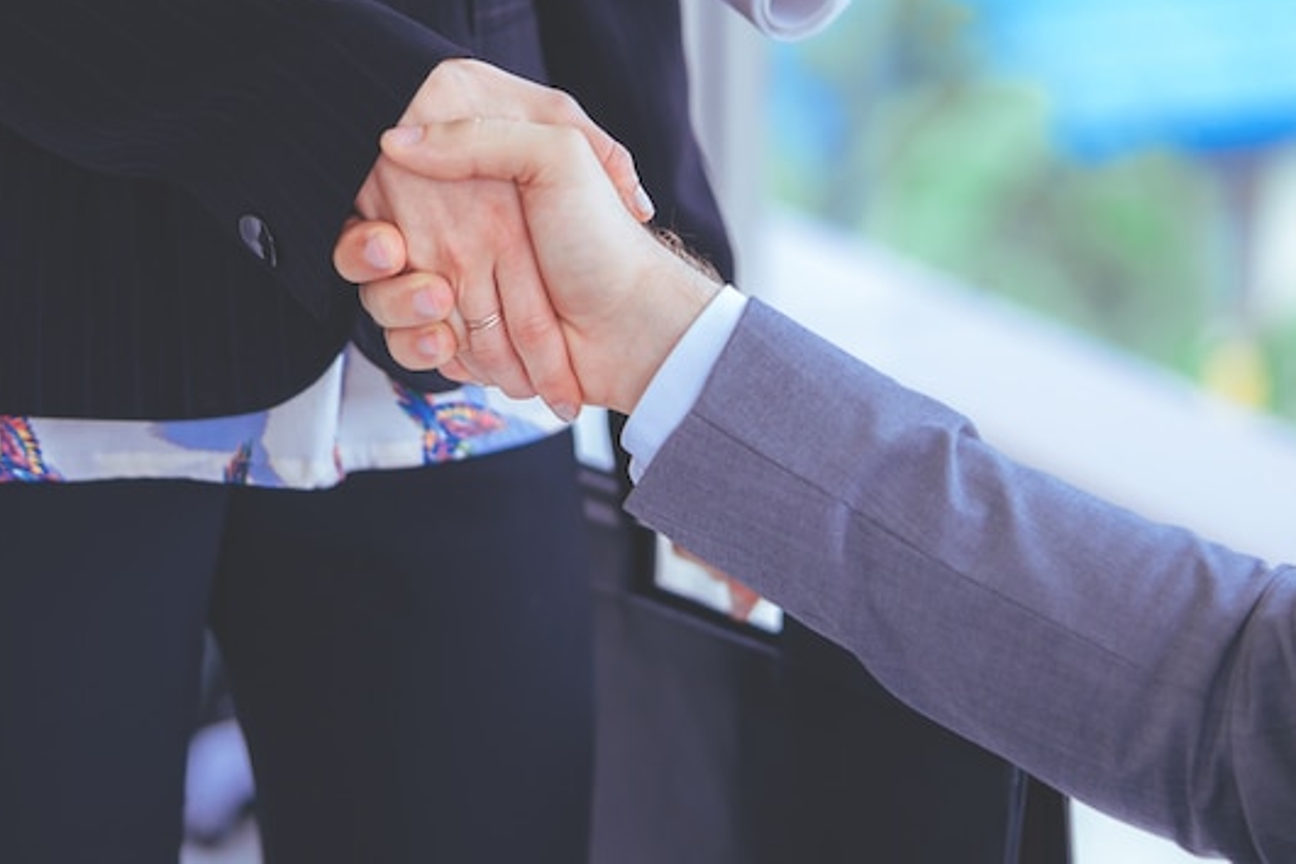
* **which nearer the spot at pixel (694, 323) vs the spot at pixel (565, 628):** The spot at pixel (694, 323).
* **the spot at pixel (494, 655) depth beyond the shirt cuff located at (679, 379):** 0.29 m.
* **the spot at pixel (328, 499) distance from viewpoint:** 1.57 m.
